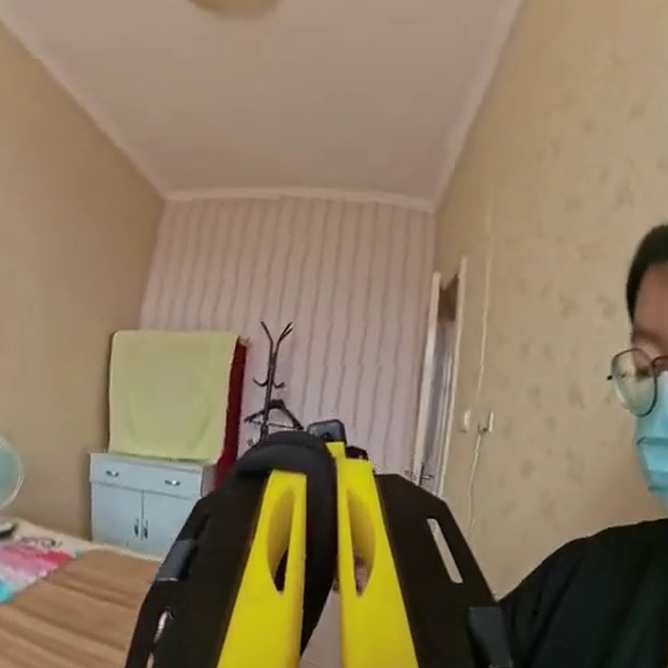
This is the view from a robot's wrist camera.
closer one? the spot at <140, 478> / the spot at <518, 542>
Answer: spot at <518, 542>
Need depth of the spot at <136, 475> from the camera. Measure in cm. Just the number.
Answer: 232
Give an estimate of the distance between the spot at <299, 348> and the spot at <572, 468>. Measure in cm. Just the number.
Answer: 235
